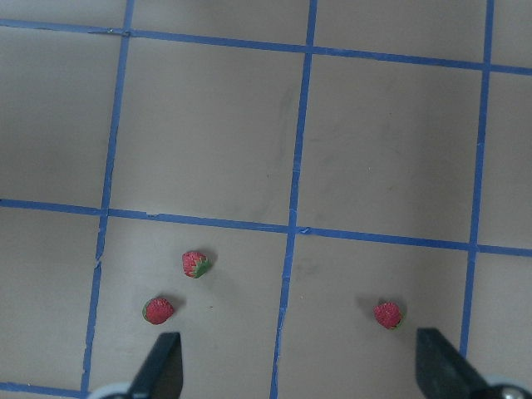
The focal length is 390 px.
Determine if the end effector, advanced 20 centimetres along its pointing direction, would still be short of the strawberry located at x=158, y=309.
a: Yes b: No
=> a
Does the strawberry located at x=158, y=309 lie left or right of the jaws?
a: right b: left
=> b
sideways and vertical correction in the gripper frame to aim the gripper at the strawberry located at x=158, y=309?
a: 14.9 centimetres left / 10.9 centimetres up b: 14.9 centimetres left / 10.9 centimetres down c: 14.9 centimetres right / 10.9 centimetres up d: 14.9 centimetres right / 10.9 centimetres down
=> b
